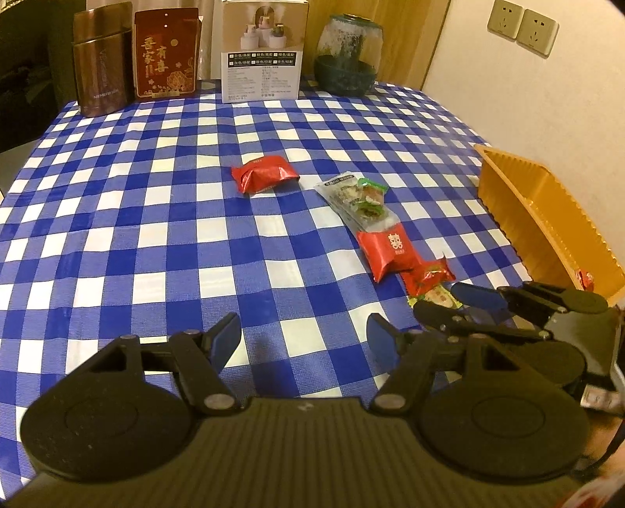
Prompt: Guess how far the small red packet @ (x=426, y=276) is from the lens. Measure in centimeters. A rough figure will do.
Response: roughly 23 cm

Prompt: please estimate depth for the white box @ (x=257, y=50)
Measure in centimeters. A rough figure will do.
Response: roughly 38 cm

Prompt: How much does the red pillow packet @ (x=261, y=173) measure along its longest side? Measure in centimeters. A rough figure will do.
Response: roughly 6 cm

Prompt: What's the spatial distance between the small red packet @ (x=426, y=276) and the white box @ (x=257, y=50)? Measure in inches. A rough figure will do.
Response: roughly 16 in

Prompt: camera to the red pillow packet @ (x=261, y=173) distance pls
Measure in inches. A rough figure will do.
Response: roughly 11 in

